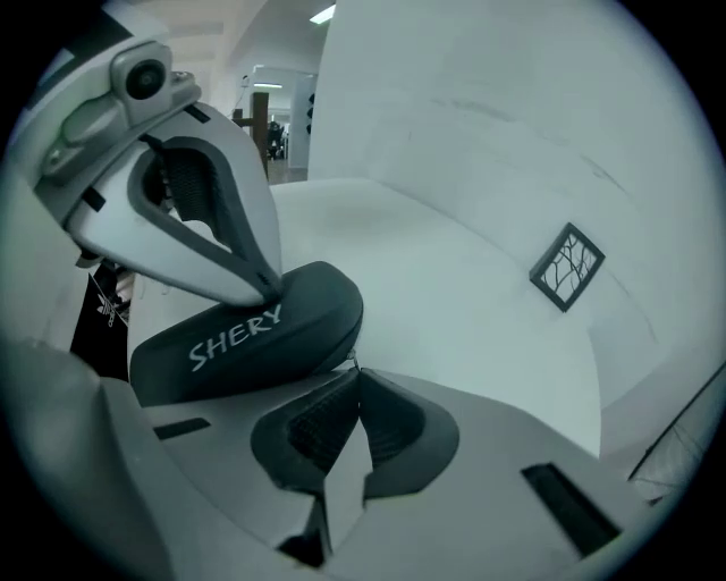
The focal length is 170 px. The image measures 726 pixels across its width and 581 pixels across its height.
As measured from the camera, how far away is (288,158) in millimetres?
2571

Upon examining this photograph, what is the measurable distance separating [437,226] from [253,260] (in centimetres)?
37.2

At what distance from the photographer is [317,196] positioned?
0.359 meters

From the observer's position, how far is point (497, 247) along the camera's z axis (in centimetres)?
34.7

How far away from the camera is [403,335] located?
0.160 meters

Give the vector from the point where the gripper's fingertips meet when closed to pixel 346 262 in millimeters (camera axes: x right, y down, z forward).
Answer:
(-14, -85, 117)

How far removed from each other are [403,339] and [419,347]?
17 mm

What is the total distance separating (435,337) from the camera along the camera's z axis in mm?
162

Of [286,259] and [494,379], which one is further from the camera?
[286,259]

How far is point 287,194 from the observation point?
1.145 feet

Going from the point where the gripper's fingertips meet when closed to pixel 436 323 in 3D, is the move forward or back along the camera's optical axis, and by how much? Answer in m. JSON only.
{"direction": "forward", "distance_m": 0.068}

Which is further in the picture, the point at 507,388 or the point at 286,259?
the point at 286,259

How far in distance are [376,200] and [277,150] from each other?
359.4 cm

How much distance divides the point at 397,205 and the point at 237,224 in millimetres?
395

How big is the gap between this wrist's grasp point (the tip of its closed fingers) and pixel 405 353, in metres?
0.061

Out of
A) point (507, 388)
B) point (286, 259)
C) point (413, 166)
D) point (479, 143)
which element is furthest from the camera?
point (413, 166)

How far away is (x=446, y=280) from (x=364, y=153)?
1.734 feet

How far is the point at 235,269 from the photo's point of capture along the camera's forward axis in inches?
2.51

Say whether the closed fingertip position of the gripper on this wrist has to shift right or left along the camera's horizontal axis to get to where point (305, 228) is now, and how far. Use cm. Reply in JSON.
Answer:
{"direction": "left", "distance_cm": 8.7}

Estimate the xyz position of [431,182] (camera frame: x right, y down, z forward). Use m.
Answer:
(0.184, -0.280, 0.399)

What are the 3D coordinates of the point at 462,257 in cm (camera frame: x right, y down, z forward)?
(18.0, -5.3, 28.2)

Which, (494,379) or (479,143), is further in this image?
(479,143)

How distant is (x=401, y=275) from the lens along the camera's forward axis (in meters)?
0.221

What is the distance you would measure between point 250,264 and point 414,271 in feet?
0.666

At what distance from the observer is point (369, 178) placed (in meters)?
0.527

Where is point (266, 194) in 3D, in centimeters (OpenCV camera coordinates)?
(-4.8, -4.6, 7.3)

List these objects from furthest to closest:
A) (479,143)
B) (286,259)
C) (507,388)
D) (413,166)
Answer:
(413,166) > (479,143) > (286,259) > (507,388)
